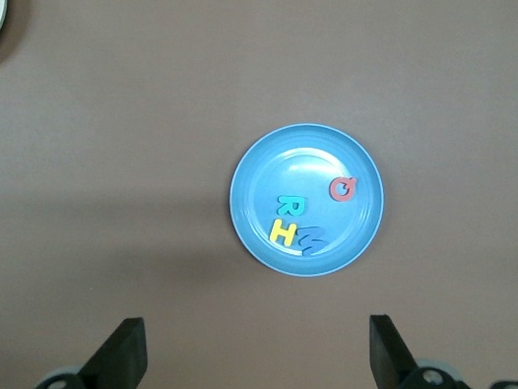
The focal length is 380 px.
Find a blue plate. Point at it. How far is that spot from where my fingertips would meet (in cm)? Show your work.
Where the fingertips would meet: at (258, 321), depth ≈ 16.4 cm
Blue plate: at (306, 196), depth ≈ 50.7 cm
Forward = object depth − fingertip depth = 50.7 − 16.4 = 34.3 cm
Right of the fingertips ≈ 4.1 cm
Down from the fingertips ≈ -4.2 cm
Distance = √(forward² + right² + down²) = √(34.3² + 4.1² + (-4.2)²) = 34.8 cm
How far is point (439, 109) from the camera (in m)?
0.509
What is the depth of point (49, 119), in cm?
50.0
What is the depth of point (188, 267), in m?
0.514
